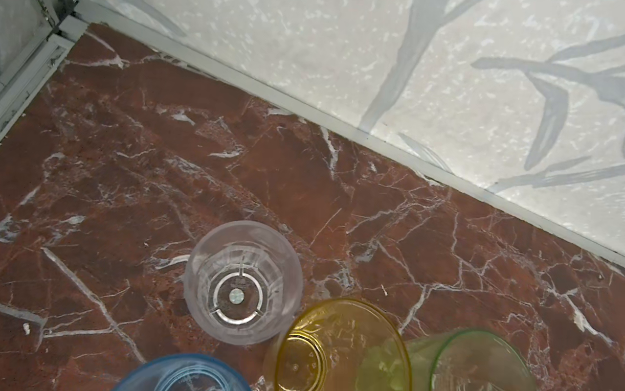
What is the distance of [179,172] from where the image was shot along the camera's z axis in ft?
1.129

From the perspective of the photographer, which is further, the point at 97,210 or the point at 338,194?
the point at 338,194

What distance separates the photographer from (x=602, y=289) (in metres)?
0.444

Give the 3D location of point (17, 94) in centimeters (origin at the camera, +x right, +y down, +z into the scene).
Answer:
(-29.1, -9.2, 33.7)

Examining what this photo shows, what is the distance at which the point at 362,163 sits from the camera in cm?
41.2

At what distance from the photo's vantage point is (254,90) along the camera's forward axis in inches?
16.34

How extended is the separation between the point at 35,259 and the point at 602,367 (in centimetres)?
63.5

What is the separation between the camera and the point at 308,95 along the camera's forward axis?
0.437 m

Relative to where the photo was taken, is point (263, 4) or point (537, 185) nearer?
point (263, 4)

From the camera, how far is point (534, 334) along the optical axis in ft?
1.268

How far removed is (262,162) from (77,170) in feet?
0.582

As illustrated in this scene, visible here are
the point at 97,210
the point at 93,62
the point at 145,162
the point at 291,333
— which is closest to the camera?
the point at 291,333

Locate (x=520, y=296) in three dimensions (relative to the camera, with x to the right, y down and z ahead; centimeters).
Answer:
(26.2, 12.0, 40.2)

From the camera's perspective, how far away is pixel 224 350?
28.9 cm

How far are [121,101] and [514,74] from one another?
1.323ft

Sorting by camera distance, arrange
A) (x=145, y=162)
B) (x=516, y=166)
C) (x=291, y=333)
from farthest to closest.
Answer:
(x=516, y=166) > (x=145, y=162) > (x=291, y=333)

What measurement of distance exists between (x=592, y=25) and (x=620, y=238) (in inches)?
13.93

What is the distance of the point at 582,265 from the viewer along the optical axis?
449mm

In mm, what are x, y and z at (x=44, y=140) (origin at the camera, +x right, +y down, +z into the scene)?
(-254, -48, 320)

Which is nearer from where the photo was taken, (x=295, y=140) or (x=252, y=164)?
(x=252, y=164)

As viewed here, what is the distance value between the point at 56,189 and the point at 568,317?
1.953 ft

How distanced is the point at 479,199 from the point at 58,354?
1.584 feet

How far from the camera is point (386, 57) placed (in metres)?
0.366
